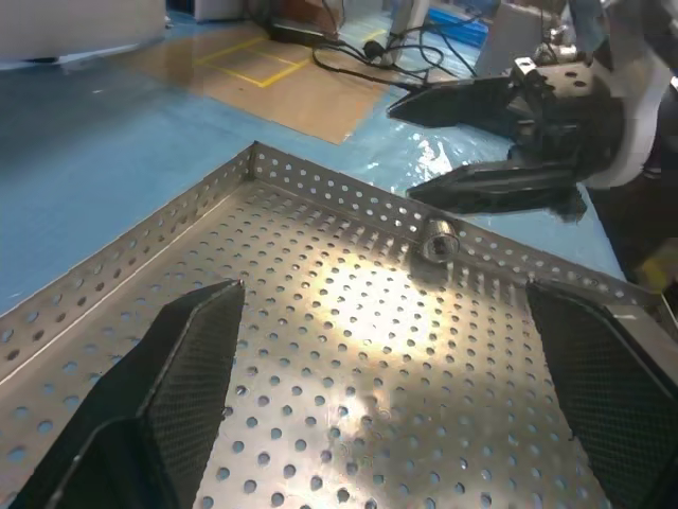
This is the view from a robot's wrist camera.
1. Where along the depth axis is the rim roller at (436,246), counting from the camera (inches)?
14.5 in
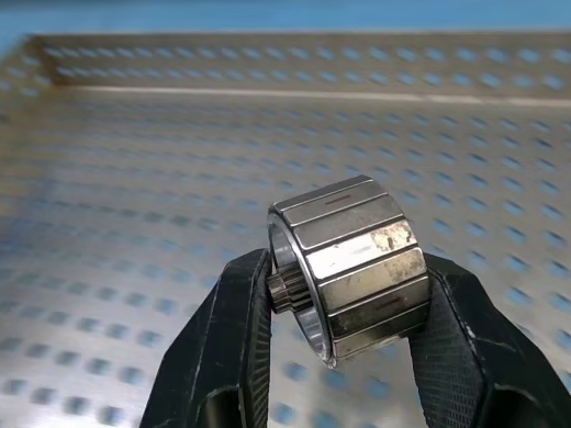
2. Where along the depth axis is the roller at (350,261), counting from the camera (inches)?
3.1 in
